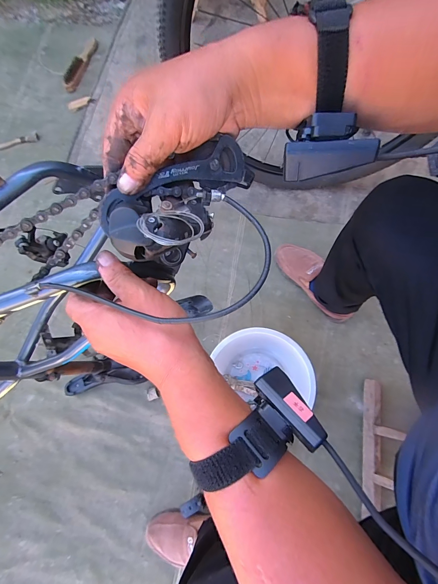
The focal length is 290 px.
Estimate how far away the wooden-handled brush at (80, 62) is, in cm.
107.6
